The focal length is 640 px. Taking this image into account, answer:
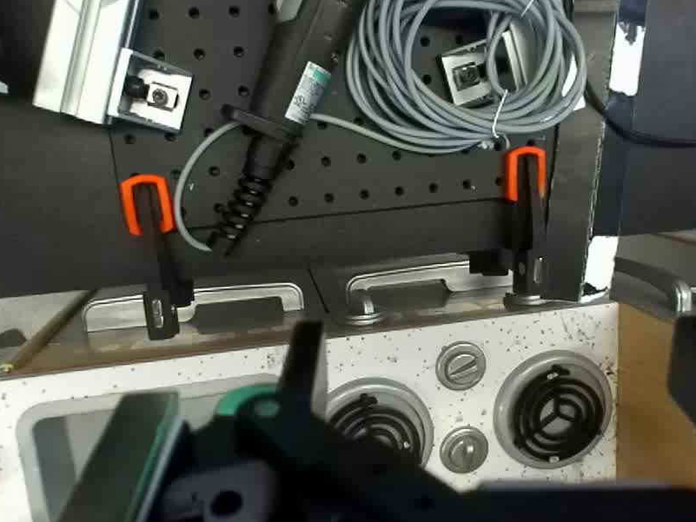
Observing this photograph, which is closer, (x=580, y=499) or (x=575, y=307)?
(x=580, y=499)

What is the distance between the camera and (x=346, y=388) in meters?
0.633

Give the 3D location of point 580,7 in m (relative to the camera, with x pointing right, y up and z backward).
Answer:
(0.223, 0.244, -0.601)

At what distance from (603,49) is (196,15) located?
1.252 ft

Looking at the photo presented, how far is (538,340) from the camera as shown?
0.649 metres

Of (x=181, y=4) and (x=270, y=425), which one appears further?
(x=181, y=4)

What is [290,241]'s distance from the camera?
612mm

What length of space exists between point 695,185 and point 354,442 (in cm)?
70.9

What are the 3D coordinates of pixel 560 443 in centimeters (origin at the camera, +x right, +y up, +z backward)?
(22.7, -19.4, -66.2)

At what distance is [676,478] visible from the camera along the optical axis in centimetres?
58.4

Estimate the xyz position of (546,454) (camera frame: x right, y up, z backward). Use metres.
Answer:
(0.211, -0.206, -0.661)

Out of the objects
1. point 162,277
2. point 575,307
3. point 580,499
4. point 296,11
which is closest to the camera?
point 580,499

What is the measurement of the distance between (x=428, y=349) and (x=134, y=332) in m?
0.312

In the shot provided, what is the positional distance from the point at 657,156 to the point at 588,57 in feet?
0.473

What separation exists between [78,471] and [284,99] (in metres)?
0.435

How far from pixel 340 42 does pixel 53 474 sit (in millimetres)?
481

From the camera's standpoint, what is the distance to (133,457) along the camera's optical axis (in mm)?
101

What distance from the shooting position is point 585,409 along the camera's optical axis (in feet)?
2.164

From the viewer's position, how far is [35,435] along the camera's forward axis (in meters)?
0.607

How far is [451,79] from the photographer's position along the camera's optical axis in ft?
1.918

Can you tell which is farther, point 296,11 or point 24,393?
point 24,393

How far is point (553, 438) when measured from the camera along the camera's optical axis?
2.163ft

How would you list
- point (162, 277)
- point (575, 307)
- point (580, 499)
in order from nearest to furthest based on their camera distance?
point (580, 499) < point (162, 277) < point (575, 307)
